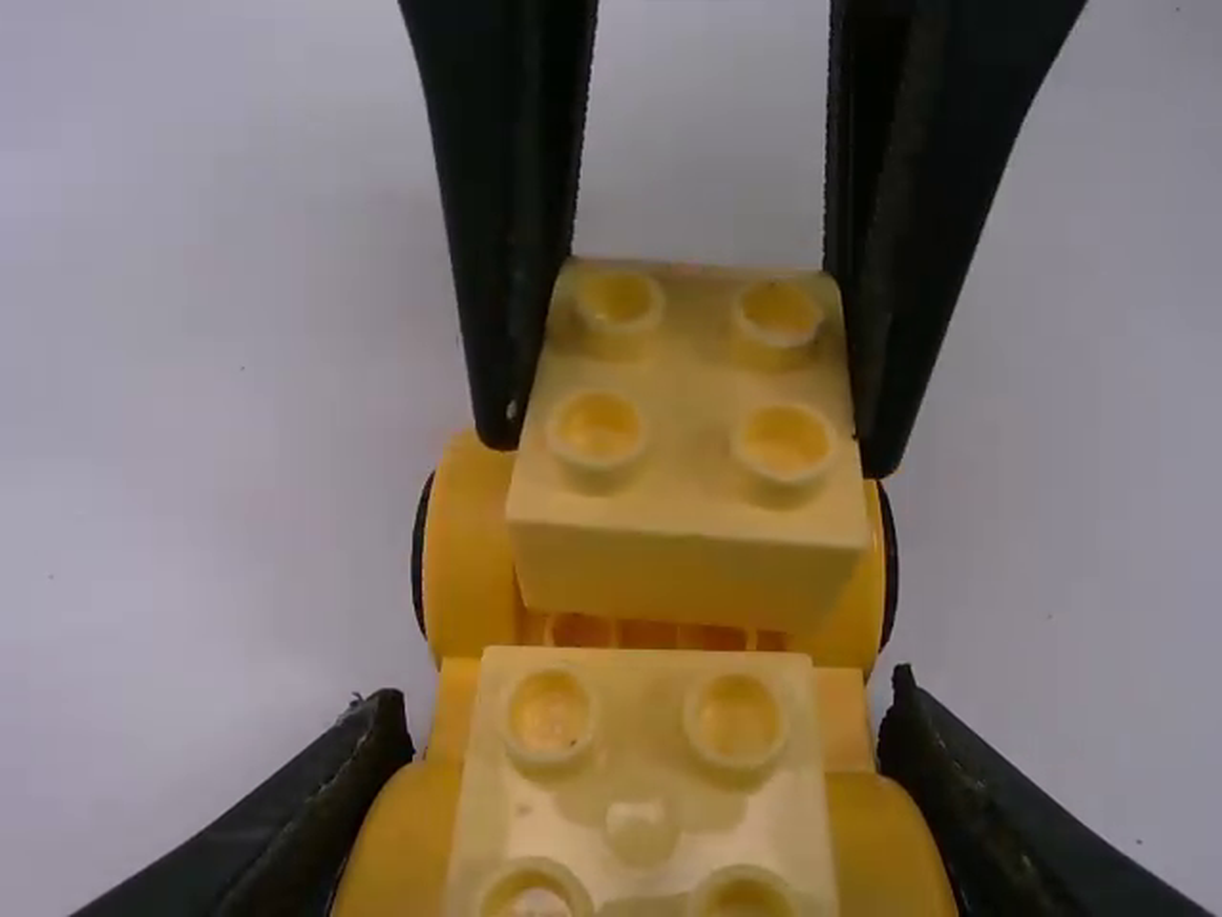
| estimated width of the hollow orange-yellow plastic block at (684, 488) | 3 cm |
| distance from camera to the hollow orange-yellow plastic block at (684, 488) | 7 cm |
